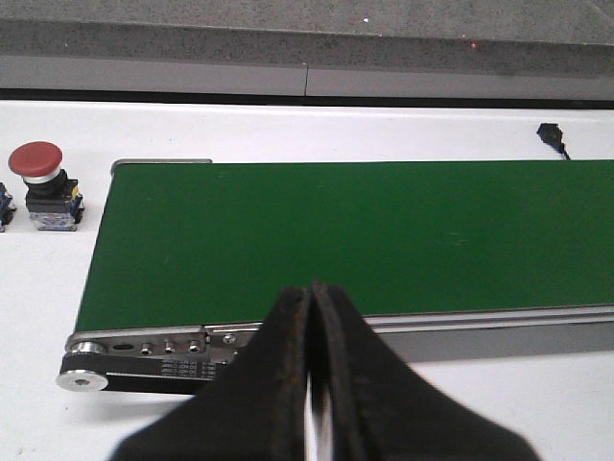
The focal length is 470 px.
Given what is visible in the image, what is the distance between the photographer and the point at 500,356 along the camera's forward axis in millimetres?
375

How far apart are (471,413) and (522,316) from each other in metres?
0.295

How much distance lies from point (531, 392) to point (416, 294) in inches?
4.92

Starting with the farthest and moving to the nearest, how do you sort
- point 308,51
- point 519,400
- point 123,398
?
point 308,51, point 519,400, point 123,398

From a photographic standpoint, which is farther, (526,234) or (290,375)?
(526,234)

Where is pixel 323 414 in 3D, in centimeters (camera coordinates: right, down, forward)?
(0.3, 4.4, 10.2)

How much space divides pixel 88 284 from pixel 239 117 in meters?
0.294

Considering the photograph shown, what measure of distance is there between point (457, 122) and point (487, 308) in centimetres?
31.8

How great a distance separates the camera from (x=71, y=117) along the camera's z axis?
0.523 metres

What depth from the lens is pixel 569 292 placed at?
33.6cm

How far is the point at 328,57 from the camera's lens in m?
0.532

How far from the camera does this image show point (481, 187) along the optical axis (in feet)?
1.327

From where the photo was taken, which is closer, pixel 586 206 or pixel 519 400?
pixel 519 400

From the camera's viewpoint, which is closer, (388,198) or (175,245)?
(175,245)

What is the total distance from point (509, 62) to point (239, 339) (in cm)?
45.8

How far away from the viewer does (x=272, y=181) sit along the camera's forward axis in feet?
1.276

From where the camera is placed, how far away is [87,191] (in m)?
0.455

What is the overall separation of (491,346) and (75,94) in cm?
50.4

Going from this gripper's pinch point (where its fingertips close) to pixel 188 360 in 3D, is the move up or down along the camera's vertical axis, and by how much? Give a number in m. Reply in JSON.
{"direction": "down", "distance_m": 0.061}

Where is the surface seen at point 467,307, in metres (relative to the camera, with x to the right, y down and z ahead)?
(0.108, 0.066, 0.322)

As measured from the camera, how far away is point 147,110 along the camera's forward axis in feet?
1.777

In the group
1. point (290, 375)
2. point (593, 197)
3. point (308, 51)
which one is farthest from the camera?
point (308, 51)

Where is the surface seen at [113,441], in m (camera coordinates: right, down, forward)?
(-0.127, 0.150, 0.312)

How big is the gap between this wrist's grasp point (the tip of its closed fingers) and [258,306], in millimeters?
197

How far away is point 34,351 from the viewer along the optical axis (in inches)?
13.63

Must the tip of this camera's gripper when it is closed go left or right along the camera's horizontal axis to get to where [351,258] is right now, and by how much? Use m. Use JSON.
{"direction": "right", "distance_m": 0.032}

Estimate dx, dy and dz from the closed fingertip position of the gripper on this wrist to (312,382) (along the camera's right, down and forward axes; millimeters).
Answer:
(1, 7, -6)
